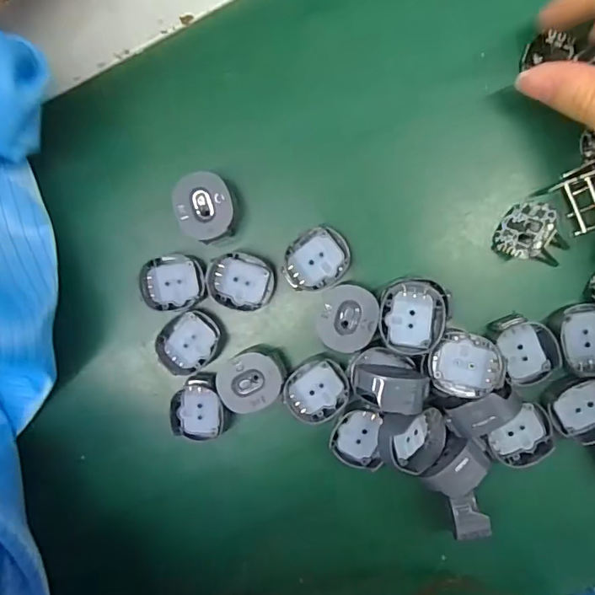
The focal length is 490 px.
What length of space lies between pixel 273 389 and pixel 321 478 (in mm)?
49

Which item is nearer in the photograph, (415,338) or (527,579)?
(415,338)

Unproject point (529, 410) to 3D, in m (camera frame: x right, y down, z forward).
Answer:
(0.097, 0.047, 0.205)

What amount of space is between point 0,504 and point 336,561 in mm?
141

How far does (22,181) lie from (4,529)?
0.142 m

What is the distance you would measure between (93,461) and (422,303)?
16.9 cm

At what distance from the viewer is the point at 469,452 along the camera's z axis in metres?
0.194

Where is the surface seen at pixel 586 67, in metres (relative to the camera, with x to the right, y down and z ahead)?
(0.101, -0.081, 0.172)

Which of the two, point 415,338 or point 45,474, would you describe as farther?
point 45,474

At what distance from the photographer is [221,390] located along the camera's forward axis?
0.211 meters

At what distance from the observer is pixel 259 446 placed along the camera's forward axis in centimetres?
22.7

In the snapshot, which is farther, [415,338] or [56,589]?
[56,589]

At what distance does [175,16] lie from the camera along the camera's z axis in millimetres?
215

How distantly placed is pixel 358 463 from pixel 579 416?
0.094 m

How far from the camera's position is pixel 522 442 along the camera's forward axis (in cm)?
20.7

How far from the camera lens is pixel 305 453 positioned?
0.224 m

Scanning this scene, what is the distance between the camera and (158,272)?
217mm

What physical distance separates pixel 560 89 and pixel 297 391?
15.4 centimetres

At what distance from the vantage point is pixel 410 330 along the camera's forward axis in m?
0.196

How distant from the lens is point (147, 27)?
21.7cm

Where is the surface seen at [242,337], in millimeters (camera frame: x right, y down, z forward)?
(-25, 18, 226)
